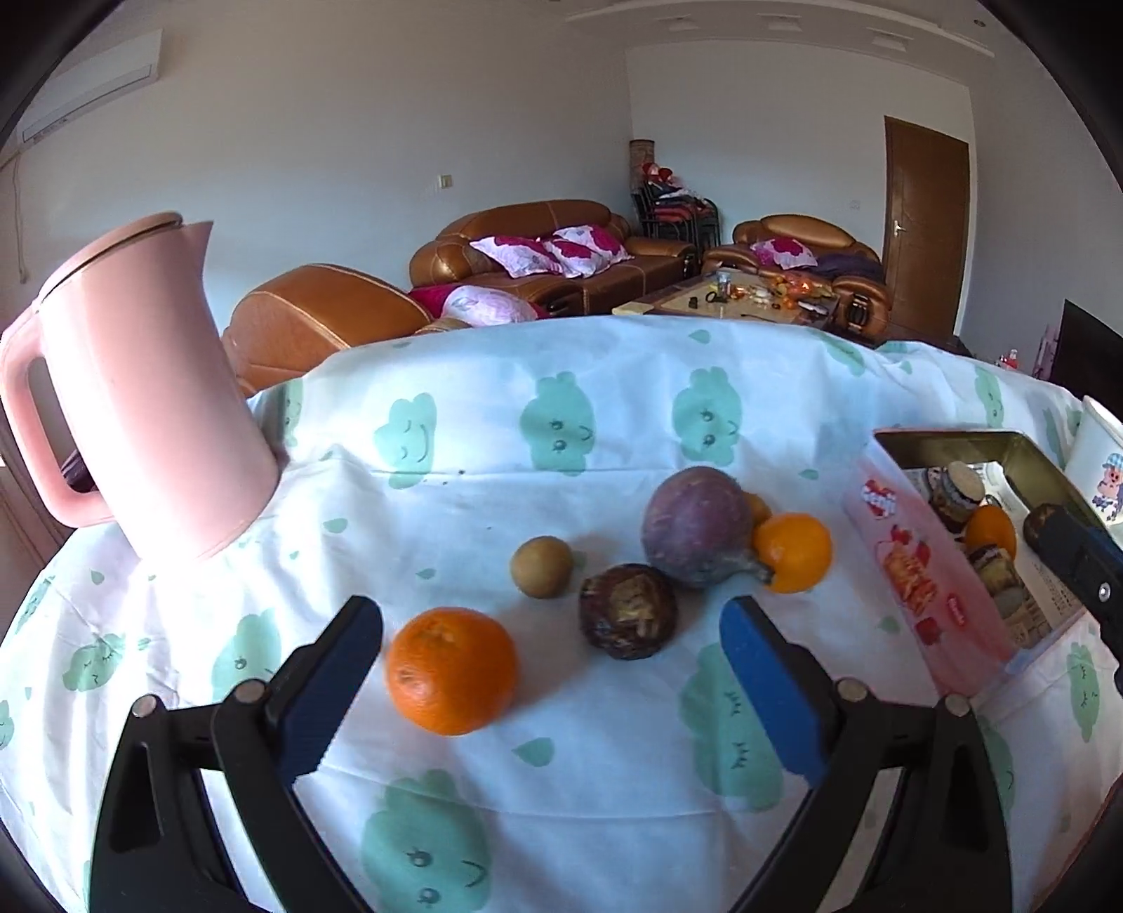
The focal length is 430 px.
Of the small brown round fruit at (x=540, y=562) and the small orange at (x=454, y=661), the narrower object in reality is the small brown round fruit.
direction to move the pink kettle to reach the small brown round fruit at (x=540, y=562), left or right: right
Pushing the small orange at (x=454, y=661) to the pink kettle moves it, in depth from the camera, farther
Horizontal move in the image needed to bring the pink kettle to the small orange at (x=454, y=661): right.
The answer for where the pink kettle is vertically in the image relative to the small orange at (x=454, y=661) is up.
